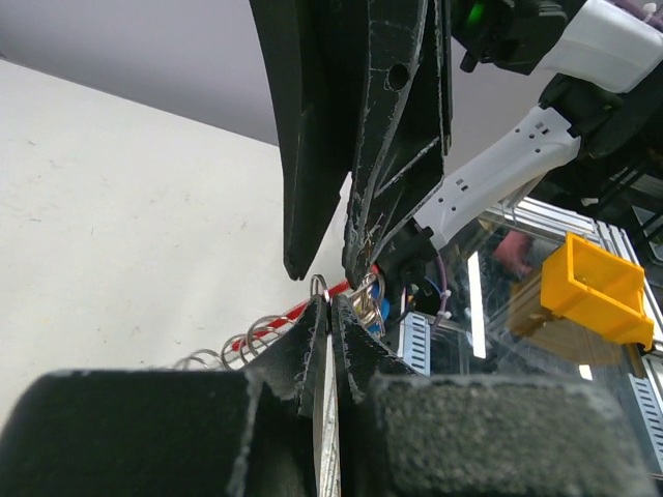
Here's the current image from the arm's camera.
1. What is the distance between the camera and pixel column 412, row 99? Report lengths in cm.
About 17.6cm.
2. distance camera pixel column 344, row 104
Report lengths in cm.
About 18.4cm.
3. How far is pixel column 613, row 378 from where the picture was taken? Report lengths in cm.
About 60.9cm.
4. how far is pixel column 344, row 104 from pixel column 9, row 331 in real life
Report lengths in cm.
About 44.9cm.
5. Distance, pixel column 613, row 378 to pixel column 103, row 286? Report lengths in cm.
About 72.9cm.
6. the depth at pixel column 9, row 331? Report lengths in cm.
About 42.6cm.
